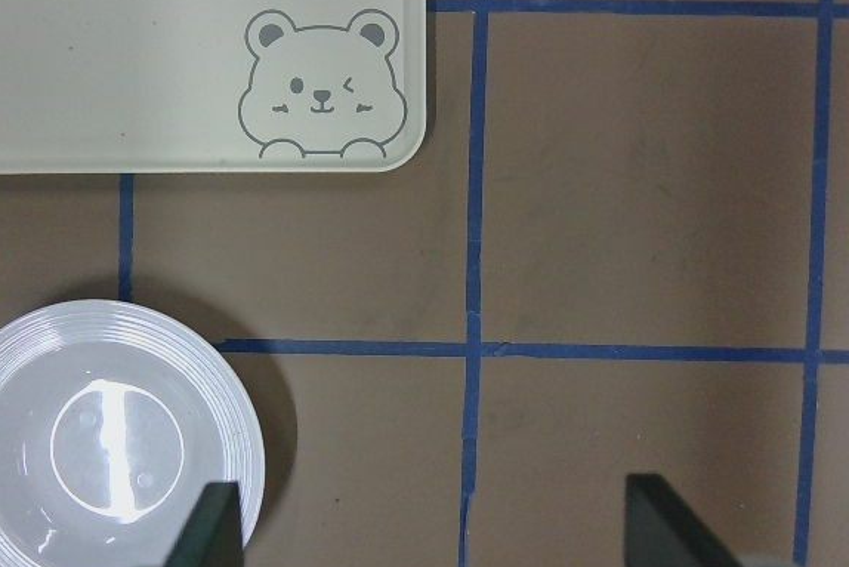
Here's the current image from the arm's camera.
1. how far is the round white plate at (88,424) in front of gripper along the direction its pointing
310mm
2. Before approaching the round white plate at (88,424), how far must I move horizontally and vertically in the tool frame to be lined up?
Left: 216mm, then down: 99mm
